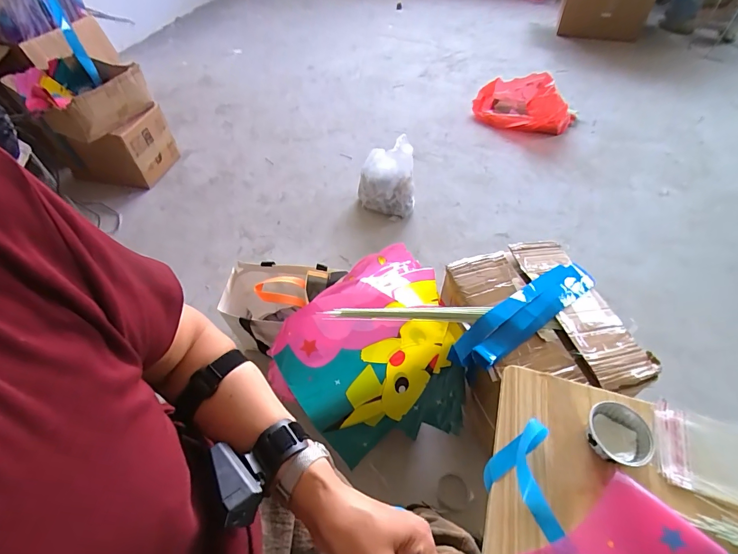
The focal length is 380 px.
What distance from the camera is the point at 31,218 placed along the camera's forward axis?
202 millimetres

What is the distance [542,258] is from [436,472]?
650mm

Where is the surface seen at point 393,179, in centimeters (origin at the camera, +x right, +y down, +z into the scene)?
(10.3, -40.8, 159.1)

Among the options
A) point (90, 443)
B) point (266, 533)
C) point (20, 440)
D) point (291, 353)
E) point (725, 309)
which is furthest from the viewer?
point (725, 309)

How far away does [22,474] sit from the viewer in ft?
0.566

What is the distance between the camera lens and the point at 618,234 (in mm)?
1646

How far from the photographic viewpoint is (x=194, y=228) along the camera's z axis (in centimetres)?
172.7

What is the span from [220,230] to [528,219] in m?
1.344

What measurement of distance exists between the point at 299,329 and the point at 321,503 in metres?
0.668

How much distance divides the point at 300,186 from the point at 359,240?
1.199 ft

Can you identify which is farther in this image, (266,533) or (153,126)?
(153,126)

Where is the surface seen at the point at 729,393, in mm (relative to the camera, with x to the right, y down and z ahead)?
(1108, 359, 1174)

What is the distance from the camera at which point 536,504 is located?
50.0cm

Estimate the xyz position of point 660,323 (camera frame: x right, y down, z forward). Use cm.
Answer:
(102.8, 16.4, 134.7)

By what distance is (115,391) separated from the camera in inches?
9.11

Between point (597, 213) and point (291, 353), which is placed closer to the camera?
point (291, 353)

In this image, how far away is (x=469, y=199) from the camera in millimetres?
1759

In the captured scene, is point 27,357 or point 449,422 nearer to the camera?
point 27,357

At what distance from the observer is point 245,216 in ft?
5.595

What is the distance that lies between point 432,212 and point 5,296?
1.577m

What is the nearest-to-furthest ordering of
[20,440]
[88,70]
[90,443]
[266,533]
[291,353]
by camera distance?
[20,440] → [90,443] → [266,533] → [291,353] → [88,70]

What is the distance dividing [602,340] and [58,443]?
987mm

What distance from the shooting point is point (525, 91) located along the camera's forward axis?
222.5 cm
